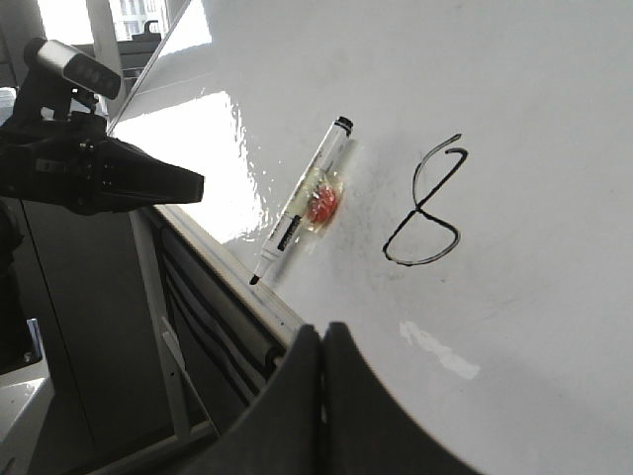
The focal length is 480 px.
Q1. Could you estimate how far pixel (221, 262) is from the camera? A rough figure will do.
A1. 17 in

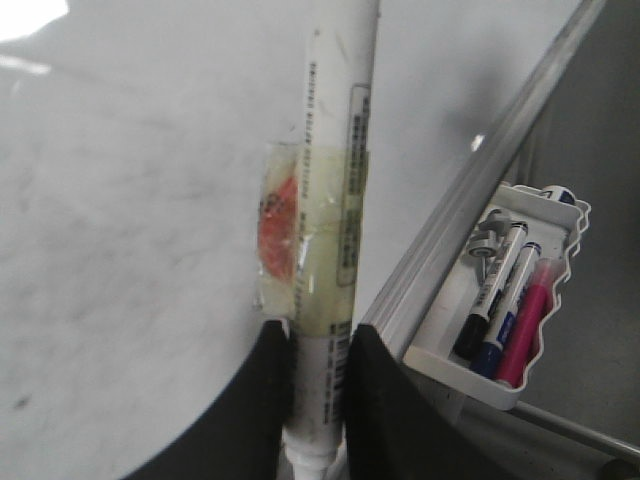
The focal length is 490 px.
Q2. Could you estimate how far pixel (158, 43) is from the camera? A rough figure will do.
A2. 7 in

